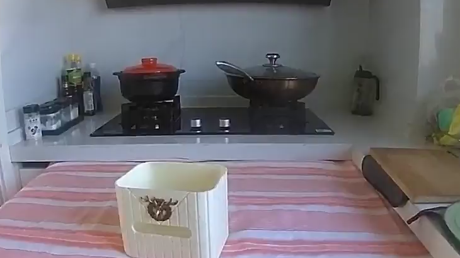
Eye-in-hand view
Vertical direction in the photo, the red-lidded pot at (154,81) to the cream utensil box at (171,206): down.
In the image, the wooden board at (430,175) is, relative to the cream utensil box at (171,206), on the right.
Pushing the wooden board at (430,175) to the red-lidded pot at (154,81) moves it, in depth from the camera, farther
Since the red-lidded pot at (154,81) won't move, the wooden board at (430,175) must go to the left in the image to meet it.
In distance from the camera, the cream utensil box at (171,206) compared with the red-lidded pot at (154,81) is closer.
